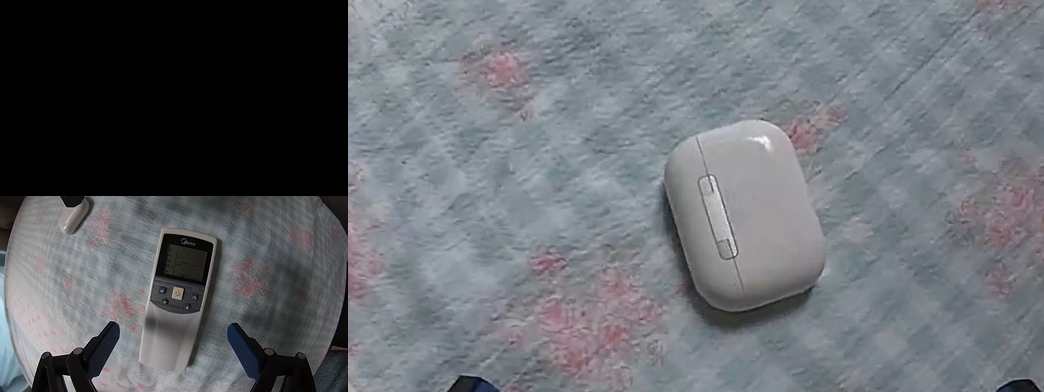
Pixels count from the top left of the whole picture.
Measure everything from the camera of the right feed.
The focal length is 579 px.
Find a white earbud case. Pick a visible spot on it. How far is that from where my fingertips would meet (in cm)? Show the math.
Where the fingertips would meet: at (747, 378), depth: about 12.9 cm
White earbud case: at (745, 230), depth: about 17.5 cm
Ahead = object depth - fingertip depth = 17.5 - 12.9 = 4.6 cm
Right of the fingertips: about 0.0 cm
Down from the fingertips: about -3.3 cm
Distance = sqrt(ahead^2 + right^2 + down^2) = sqrt(4.6^2 + 0.0^2 + (-3.3)^2) = 5.7 cm
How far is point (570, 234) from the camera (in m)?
0.181
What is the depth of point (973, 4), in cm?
20.2
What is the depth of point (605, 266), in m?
0.180
